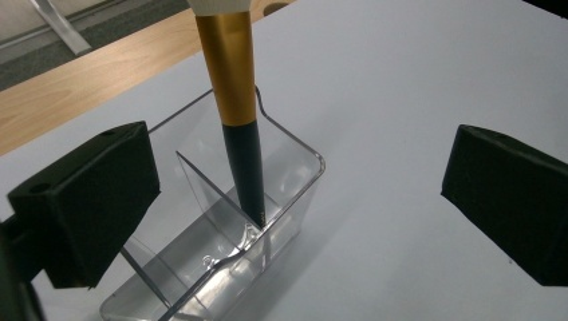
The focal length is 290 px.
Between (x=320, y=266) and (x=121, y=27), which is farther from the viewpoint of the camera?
(x=121, y=27)

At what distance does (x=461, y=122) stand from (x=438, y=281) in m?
0.154

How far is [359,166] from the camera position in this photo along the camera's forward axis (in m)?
0.238

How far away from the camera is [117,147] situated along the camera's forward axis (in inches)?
2.73

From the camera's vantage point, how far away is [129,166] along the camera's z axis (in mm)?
74

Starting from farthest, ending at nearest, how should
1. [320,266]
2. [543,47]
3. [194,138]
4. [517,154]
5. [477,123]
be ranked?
[543,47] → [477,123] → [320,266] → [194,138] → [517,154]

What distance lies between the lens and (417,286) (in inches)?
7.51

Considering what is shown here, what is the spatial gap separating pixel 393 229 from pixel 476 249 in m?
0.060

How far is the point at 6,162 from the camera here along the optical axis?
0.219 meters

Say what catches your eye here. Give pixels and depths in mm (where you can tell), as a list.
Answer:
- brush [236, 100]: 126 mm
- clear organizer [221, 221]

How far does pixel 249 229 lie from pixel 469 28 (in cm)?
37.5

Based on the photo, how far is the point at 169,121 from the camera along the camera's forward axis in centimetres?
12.3

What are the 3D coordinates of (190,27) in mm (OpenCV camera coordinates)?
(-113, -162, 351)

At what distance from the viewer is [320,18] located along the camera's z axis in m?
0.345

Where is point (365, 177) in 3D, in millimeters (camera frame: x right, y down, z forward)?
(65, 13, 233)

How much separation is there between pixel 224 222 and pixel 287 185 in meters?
0.046

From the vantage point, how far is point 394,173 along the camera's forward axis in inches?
9.31

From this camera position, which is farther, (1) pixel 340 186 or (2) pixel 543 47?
(2) pixel 543 47
